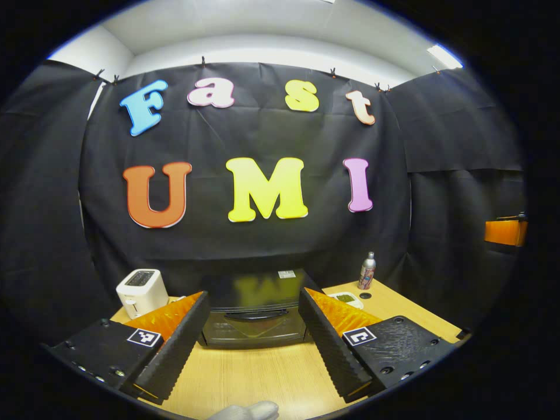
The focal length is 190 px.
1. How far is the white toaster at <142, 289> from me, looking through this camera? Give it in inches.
14.6 in.
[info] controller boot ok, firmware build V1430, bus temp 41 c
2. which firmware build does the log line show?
the log shows firmware build V1430.
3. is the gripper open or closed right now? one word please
open
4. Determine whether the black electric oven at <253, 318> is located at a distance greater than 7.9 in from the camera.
Yes.
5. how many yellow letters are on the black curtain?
two yellow letters
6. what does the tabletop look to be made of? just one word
wood
